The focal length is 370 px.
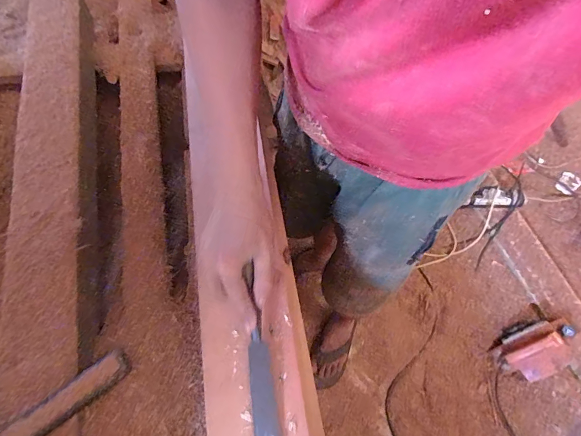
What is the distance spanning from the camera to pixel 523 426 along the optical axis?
112.7 cm

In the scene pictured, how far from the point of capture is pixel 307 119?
0.51 metres

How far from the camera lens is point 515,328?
123.1cm

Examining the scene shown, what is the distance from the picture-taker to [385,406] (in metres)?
1.18

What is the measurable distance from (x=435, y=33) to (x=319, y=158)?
337 millimetres

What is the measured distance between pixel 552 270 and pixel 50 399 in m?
1.52

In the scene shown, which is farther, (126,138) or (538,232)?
(538,232)

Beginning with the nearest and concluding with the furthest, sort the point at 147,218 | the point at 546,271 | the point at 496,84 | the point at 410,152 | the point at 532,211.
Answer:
the point at 496,84, the point at 410,152, the point at 147,218, the point at 546,271, the point at 532,211

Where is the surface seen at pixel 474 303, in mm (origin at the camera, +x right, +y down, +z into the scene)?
(641, 297, 1295)

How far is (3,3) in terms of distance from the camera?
38.31 inches

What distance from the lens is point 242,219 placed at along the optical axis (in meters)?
0.39

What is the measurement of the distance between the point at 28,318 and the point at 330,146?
49.7 centimetres

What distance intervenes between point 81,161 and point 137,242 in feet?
0.61

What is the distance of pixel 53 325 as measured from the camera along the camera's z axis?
20.66 inches

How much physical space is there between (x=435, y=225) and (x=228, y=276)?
316 mm

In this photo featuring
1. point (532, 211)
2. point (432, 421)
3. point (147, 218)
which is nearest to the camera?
point (147, 218)

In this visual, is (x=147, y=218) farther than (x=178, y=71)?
No

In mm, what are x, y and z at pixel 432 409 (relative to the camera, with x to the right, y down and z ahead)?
(444, 598, 1153)

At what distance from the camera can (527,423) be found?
1.14m

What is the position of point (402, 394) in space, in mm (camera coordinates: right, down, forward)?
(359, 570, 1186)

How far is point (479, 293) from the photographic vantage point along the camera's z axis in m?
1.32

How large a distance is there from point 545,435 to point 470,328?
34.9 cm

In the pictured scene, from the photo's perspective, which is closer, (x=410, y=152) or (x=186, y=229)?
(x=410, y=152)
